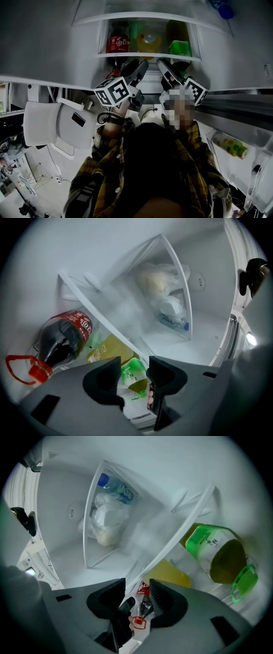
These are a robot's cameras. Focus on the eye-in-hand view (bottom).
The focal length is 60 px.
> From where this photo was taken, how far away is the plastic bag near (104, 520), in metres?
0.218 m.
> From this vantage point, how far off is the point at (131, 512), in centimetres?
36.5 cm.
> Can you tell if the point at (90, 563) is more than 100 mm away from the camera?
Yes.
